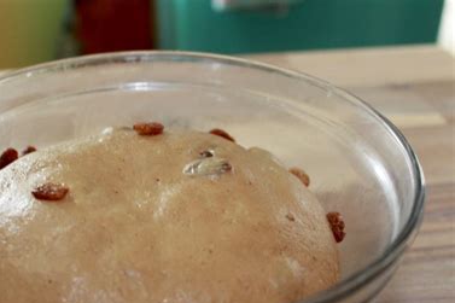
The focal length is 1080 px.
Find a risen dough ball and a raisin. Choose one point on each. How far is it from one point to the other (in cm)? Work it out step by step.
Risen dough ball: pixel (139, 234), depth ≈ 43.0 cm
Raisin: pixel (50, 192), depth ≈ 44.9 cm
Difference in the image plane ≈ 4.1 cm
Depth difference = 44.9 − 43.0 = 1.9 cm
Total distance = √(difference in the image plane² + depth difference²) = √(4.1² + 1.9²) = 4.5 cm
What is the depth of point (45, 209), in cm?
44.2
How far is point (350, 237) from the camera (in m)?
0.50
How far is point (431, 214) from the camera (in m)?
0.59
